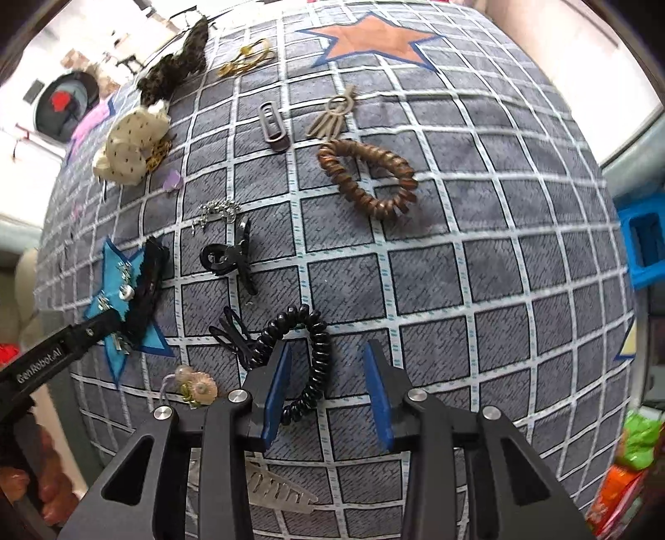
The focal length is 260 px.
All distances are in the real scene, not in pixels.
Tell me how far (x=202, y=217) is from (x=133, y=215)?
8.4cm

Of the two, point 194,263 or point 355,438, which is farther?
point 194,263

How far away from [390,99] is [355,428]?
21.5cm

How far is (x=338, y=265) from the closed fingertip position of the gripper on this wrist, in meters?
0.047

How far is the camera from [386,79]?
149 millimetres

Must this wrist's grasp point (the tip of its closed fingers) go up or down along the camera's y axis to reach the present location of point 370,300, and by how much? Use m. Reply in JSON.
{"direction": "up", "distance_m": 0.028}

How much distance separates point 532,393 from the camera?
0.108 meters

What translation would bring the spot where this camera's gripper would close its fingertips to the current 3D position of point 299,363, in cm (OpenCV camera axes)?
(-1.5, 0.6, 0.3)

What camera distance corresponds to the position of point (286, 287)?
13.9 centimetres

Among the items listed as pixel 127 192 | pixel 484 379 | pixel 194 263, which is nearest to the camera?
pixel 484 379

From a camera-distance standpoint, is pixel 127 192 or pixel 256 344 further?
pixel 127 192

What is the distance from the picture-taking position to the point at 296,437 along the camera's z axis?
12.6 cm

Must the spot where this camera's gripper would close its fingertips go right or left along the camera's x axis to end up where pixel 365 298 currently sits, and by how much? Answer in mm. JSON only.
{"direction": "right", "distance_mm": 19}

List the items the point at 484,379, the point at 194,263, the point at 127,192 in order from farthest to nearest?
the point at 127,192 > the point at 194,263 > the point at 484,379

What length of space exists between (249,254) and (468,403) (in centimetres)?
15.3

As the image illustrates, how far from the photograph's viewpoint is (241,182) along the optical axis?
15.3 cm

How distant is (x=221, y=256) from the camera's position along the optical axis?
13.6cm

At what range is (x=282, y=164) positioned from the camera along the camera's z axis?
0.494 ft

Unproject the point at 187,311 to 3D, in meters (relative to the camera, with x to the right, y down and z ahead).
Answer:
(-0.089, 0.018, 0.147)

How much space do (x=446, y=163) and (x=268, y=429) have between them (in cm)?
16.4

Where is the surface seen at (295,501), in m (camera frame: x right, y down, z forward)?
(-0.018, 0.131, 0.111)

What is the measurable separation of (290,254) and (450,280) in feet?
0.292

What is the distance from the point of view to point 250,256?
145mm

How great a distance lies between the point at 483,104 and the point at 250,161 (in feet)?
0.605

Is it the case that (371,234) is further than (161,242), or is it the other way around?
(161,242)

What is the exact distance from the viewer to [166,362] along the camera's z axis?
14.5cm

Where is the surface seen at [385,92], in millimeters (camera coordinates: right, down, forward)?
(44, -142, 147)
